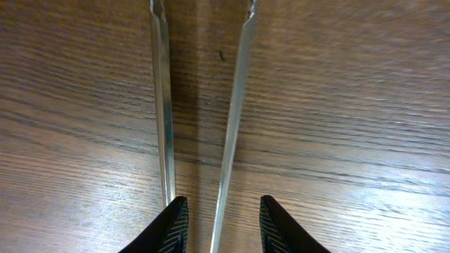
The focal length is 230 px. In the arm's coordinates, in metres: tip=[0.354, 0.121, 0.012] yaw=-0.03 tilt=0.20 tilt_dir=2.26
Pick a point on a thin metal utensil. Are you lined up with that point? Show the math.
Thin metal utensil: at (241, 71)
Spot straight below the gripper: (230, 178)
Offset right in the image: about 0.004 m
Offset up in the image: about 0.054 m
Image right, in the arm's axes = (cos(yaw), sin(yaw)) = (cos(-0.03), sin(-0.03)) = (1.000, -0.030)
Image up, in the arm's axes = (-sin(yaw), cos(yaw)) = (0.030, 1.000)
Move = offset right * image right + offset up * image up = 0.004 * (1.000, -0.030) + 0.054 * (0.030, 1.000) = (0.006, 0.054) m
New position = tip + move = (0.354, 0.121) + (0.006, 0.054) = (0.360, 0.175) m
Length of the move = sqrt(0.006^2 + 0.054^2) = 0.054 m
Lined up (within 0.02 m)? 0.054 >= 0.02, so no
